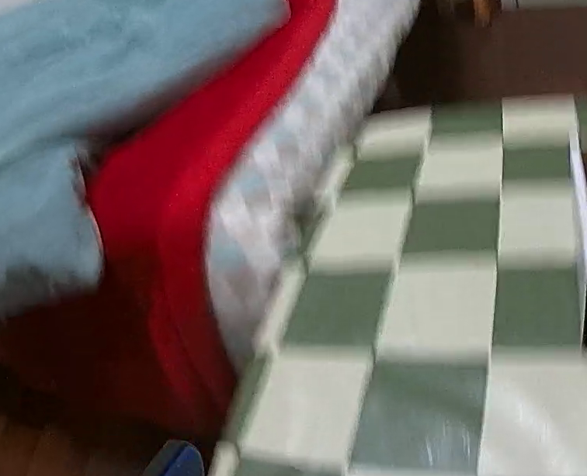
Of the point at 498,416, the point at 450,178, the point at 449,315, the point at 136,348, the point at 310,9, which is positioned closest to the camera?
the point at 498,416

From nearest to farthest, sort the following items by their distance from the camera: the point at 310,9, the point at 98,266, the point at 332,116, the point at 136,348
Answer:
the point at 98,266 → the point at 136,348 → the point at 332,116 → the point at 310,9

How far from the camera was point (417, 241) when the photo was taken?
0.350 m

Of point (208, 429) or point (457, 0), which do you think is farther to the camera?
point (457, 0)

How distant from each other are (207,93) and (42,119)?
0.237 metres

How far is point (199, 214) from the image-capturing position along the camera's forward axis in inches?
17.18

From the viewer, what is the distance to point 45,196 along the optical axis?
0.463m

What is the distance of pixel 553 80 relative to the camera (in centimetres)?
126.9

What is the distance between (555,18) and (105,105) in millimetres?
1846

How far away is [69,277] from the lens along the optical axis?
0.438m

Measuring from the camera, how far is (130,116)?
0.621 m

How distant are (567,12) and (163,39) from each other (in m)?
1.787

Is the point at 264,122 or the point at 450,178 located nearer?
the point at 450,178

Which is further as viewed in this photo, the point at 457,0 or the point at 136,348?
the point at 457,0

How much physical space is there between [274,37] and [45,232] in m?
0.521

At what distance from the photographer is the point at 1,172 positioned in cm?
49.3

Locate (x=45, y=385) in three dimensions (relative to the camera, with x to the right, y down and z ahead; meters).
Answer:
(-0.450, 0.235, 0.733)

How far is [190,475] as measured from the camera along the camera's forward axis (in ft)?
0.341

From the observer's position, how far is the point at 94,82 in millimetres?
622

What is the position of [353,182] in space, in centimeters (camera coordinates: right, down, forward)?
(5.5, -5.2, 43.9)

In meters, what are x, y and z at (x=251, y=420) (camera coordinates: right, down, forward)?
(-0.031, 0.116, 0.292)

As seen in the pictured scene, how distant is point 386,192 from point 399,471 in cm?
24.7

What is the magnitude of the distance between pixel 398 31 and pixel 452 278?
2.347 ft
